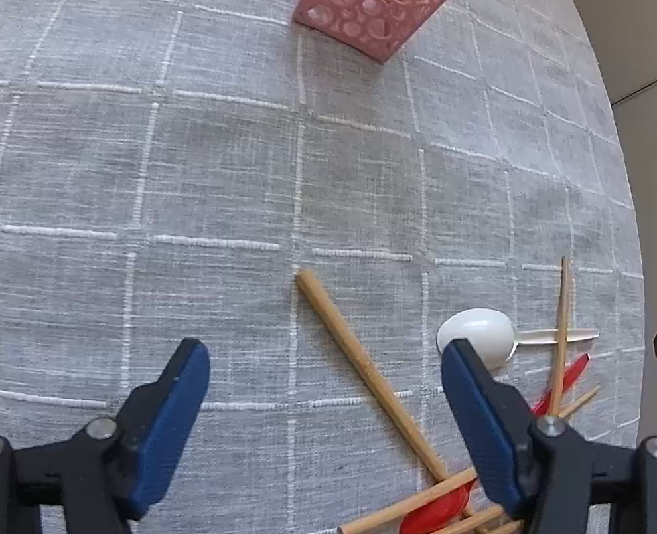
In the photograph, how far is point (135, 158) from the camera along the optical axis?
0.160 meters

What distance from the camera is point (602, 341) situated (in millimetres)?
274

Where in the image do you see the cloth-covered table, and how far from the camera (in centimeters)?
[110,155], 15.6 centimeters

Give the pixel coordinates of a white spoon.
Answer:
[478,331]

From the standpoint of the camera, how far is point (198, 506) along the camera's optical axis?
149 millimetres

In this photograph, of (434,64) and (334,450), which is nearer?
(334,450)

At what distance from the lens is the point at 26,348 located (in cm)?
13.1

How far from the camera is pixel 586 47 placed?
1.186 ft

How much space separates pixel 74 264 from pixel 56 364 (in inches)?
1.64

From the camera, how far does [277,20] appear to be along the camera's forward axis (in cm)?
20.4

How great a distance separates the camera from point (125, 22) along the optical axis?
6.52 inches

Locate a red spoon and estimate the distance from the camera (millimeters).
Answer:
[435,507], 187 millimeters

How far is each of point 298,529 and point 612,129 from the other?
44.7 centimetres

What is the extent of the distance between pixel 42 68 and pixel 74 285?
0.106m

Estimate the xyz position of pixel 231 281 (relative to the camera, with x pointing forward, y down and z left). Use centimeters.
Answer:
(17.1, 0.6, 4.1)

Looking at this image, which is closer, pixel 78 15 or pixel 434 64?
pixel 78 15

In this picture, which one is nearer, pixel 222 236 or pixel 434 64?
pixel 222 236

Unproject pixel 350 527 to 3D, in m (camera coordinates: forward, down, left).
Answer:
(0.161, 0.120, -0.010)

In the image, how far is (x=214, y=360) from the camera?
0.163m

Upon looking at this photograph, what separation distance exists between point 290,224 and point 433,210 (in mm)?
84
